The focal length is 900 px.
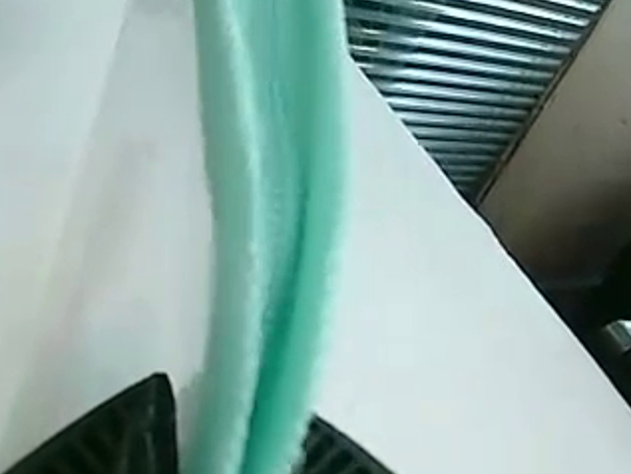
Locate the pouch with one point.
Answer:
[257, 194]

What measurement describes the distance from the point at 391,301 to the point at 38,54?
0.21 metres

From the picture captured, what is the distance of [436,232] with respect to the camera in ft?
1.68

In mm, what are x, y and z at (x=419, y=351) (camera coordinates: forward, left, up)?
(431, -49, -55)

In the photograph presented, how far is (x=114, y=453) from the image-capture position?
4.51 inches

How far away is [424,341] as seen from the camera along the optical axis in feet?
1.44

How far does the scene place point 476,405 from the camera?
0.42 meters

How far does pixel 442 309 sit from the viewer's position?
0.46m

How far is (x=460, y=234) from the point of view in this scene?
0.52 meters

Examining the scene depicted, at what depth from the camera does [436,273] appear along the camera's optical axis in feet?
1.58

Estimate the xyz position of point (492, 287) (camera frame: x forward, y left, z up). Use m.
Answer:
(0.501, -0.097, -0.028)

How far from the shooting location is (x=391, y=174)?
531 mm
